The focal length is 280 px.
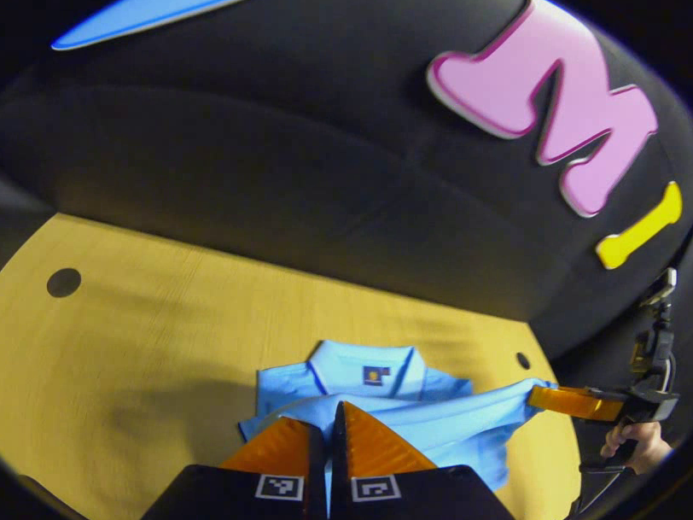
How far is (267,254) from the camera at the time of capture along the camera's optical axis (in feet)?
1.188

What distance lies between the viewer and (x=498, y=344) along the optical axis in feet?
1.658

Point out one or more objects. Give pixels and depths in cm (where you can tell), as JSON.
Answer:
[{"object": "light blue polo shirt", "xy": [435, 421]}, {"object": "yellow table", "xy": [128, 370], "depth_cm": 19.7}]

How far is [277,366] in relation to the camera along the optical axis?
0.284 metres

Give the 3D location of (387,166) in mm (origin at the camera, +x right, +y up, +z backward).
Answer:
(38, 97, -234)

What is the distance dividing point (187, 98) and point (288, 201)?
6.08 inches

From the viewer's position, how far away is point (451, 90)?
0.165 meters

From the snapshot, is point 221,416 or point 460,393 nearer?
point 221,416

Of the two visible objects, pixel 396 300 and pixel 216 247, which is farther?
pixel 396 300

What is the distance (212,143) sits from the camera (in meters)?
0.197

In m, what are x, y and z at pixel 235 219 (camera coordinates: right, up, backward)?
(-0.125, 0.054, -0.290)

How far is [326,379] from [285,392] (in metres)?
0.053

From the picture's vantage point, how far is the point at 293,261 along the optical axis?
1.236 ft

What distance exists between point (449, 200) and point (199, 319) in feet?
1.081

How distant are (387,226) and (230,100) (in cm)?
21.8

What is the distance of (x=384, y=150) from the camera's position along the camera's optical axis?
22.0 cm

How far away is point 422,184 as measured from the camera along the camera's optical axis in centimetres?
25.3

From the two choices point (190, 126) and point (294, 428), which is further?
point (190, 126)
